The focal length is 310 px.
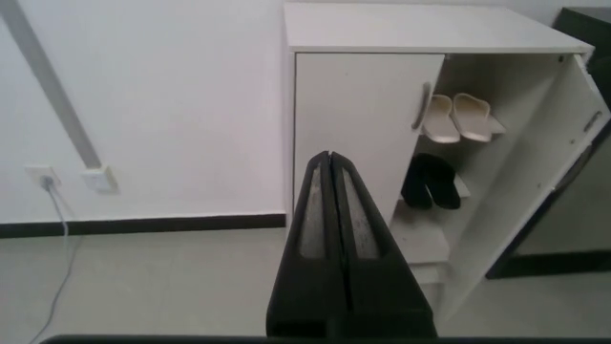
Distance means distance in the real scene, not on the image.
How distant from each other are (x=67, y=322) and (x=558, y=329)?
1.693 metres

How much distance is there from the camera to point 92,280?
114.0cm

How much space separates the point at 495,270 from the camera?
3.830 ft

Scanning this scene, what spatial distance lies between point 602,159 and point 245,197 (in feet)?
3.636

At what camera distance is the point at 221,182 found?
115.3 cm

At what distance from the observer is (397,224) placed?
1.163 m

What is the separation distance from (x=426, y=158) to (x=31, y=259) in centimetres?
151.9

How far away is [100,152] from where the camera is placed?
1.032 metres

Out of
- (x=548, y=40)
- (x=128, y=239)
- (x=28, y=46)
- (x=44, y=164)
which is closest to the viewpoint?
(x=548, y=40)

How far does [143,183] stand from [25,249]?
580 mm

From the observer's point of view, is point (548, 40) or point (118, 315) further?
point (118, 315)

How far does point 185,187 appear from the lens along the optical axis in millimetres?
1159

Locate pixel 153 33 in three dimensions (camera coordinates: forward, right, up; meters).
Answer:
(0.811, -0.393, 0.369)

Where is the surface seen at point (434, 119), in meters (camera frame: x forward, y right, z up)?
(0.794, 0.337, 0.140)

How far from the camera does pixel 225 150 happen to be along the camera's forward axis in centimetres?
106.0

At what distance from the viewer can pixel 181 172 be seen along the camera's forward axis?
43.70 inches

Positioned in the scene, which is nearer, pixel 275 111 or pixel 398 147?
pixel 398 147

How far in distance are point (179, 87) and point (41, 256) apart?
3.018ft

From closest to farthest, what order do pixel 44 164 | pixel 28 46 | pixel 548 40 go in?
pixel 548 40 < pixel 28 46 < pixel 44 164

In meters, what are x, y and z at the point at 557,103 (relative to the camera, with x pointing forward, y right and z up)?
(0.657, 0.543, 0.152)

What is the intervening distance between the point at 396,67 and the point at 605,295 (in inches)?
51.67

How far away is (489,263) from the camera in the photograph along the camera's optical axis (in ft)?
2.995

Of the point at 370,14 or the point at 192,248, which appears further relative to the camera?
the point at 192,248
